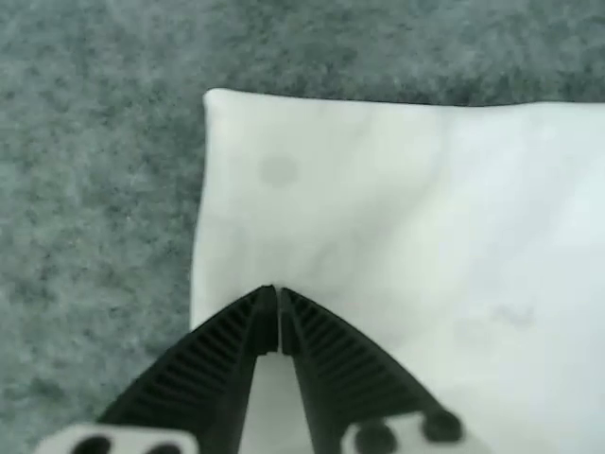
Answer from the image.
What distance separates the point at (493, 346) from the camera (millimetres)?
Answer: about 141 millimetres
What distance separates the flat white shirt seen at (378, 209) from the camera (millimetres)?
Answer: about 132 millimetres
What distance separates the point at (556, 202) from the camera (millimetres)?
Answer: about 140 millimetres
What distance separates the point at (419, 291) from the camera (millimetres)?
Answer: about 136 millimetres
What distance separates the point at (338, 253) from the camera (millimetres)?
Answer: about 133 millimetres
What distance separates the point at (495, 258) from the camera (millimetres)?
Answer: about 138 millimetres
